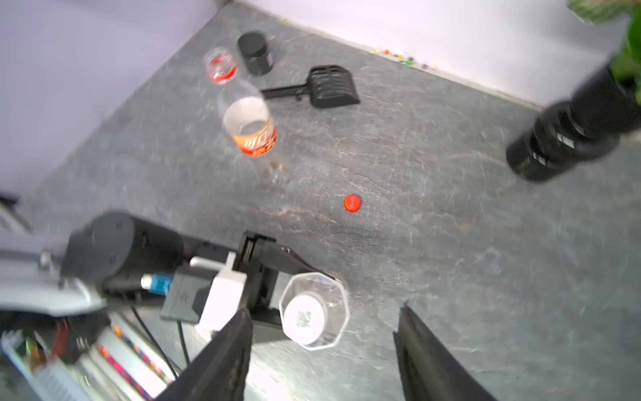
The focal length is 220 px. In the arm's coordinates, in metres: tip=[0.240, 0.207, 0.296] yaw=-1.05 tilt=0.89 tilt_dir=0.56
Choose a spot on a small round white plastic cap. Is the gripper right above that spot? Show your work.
Small round white plastic cap: pixel (303, 323)
Where the gripper would land: (330, 309)
Offset right in the picture ≈ -0.017 m
Offset up in the picture ≈ -0.005 m
Picture right, in the arm's axes = (cos(yaw), sin(yaw)) = (cos(-1.05), sin(-1.05)) = (0.498, -0.867)
Picture up, in the arm's axes = (-sin(yaw), cos(yaw)) = (0.867, 0.498)
Move = offset right × picture right + offset up × picture up = -0.017 × (0.498, -0.867) + (-0.005) × (0.867, 0.498) = (-0.013, 0.012) m
New position = tip + move = (0.240, 0.207) + (-0.013, 0.012) = (0.227, 0.219) m
Distance to move = √((-0.013)² + 0.012²) = 0.018 m
Lined up (within 0.02 m)? 0.018 < 0.02, so yes
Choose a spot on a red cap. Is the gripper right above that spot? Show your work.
Red cap: pixel (352, 201)
Where the gripper would land: (330, 309)
Offset right in the picture ≈ 0.041 m
Offset up in the picture ≈ 0.167 m
Picture right, in the arm's axes = (cos(yaw), sin(yaw)) = (cos(-1.05), sin(-1.05)) = (0.498, -0.867)
Picture up, in the arm's axes = (-sin(yaw), cos(yaw)) = (0.867, 0.498)
Move = offset right × picture right + offset up × picture up = 0.041 × (0.498, -0.867) + 0.167 × (0.867, 0.498) = (0.165, 0.048) m
New position = tip + move = (0.240, 0.207) + (0.165, 0.048) = (0.405, 0.255) m
Distance to move = √(0.165² + 0.048²) = 0.172 m
Lined up (within 0.02 m)? 0.172 ≥ 0.02, so no
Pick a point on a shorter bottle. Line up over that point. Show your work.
Shorter bottle: pixel (243, 110)
Where the gripper would land: (330, 309)
Offset right in the picture ≈ -0.102 m
Offset up in the picture ≈ 0.204 m
Picture right, in the arm's axes = (cos(yaw), sin(yaw)) = (cos(-1.05), sin(-1.05)) = (0.498, -0.867)
Picture up, in the arm's axes = (-sin(yaw), cos(yaw)) = (0.867, 0.498)
Move = offset right × picture right + offset up × picture up = -0.102 × (0.498, -0.867) + 0.204 × (0.867, 0.498) = (0.126, 0.190) m
New position = tip + move = (0.240, 0.207) + (0.126, 0.190) = (0.366, 0.397) m
Distance to move = √(0.126² + 0.190²) = 0.228 m
Lined up before moving (within 0.02 m)? 0.228 ≥ 0.02, so no
